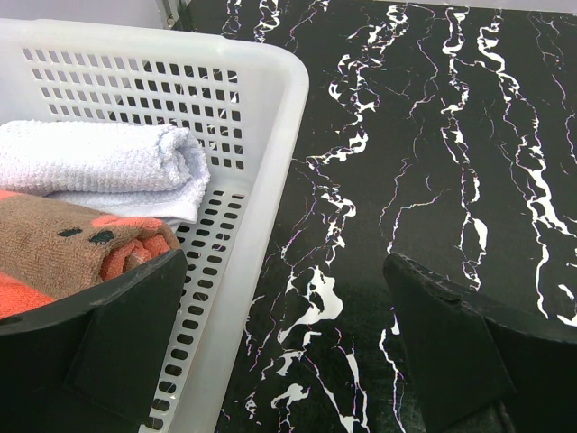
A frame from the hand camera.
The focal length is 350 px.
Q: how much left or right till im lined up with the fluffy white towel located at 119,169
A: 11.2 centimeters left
Q: Estimate how far the rust-brown towel located at 63,248 sits to the left or right of the gripper tips.
A: 11.3 centimeters left
Q: Robot self-check: advance 20 centimeters in gripper direction; still short of the fluffy white towel located at 119,169? Yes or no?
A: No
